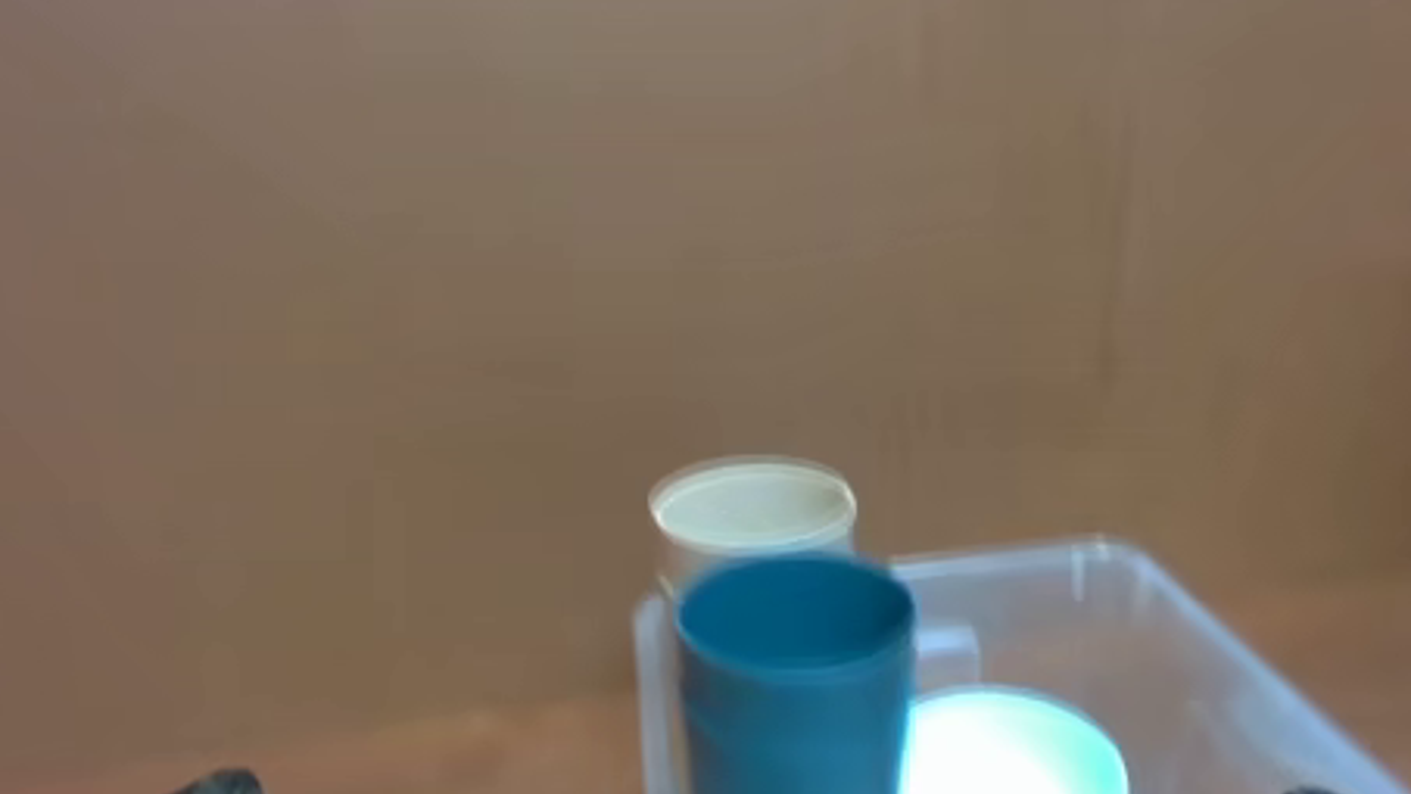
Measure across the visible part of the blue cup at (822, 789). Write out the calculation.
True size ≈ 7.4 cm
Endpoints: (693, 789), (895, 789)
Apparent size = 895 - 693 = 202 px
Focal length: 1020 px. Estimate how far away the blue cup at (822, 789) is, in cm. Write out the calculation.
Depth = focal length × true size / apparent size = 1020 × 7.4 / 202 = 37.4 cm
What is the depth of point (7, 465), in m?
0.57
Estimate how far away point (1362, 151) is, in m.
0.67
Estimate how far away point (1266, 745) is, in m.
0.44
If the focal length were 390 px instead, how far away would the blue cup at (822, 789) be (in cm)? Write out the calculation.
Depth = focal length × true size / apparent size = 390 × 7.4 / 202 = 14.3 cm
